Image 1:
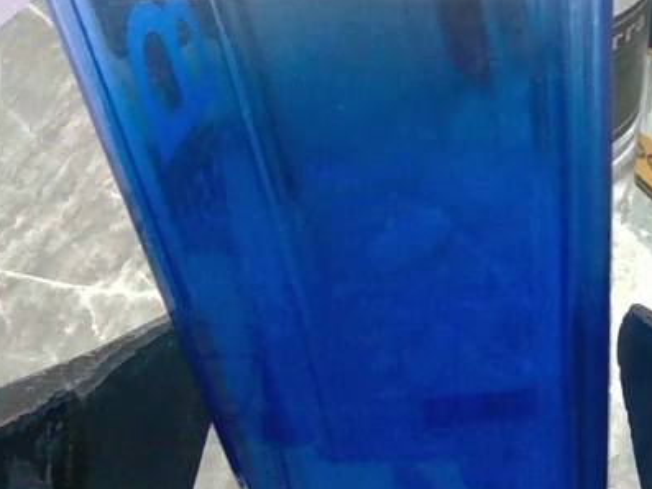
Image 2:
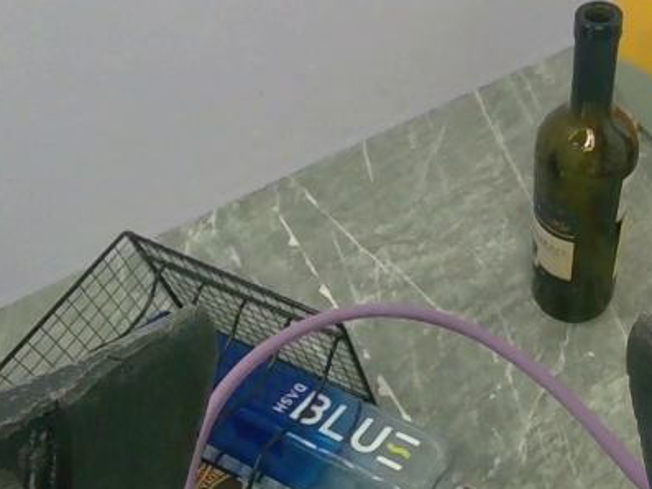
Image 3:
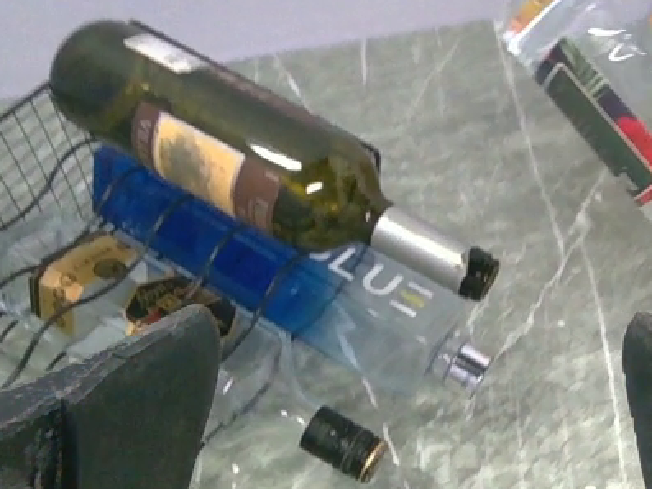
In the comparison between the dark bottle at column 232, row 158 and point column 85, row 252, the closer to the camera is the dark bottle at column 232, row 158.
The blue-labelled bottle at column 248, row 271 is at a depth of 48.6 cm.
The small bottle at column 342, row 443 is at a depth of 42.5 cm.
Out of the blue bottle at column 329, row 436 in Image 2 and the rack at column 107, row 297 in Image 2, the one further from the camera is the rack.
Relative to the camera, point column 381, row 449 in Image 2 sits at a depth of 48.9 cm.
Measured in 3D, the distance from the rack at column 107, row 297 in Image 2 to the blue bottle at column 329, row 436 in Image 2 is 32.7 cm.
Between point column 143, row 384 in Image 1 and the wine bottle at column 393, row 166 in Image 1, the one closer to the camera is the wine bottle at column 393, row 166 in Image 1.
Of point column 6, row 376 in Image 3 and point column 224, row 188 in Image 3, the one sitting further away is point column 6, row 376 in Image 3.
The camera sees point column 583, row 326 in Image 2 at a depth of 60.1 cm.
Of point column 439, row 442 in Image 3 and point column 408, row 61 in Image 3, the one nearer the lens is point column 439, row 442 in Image 3.
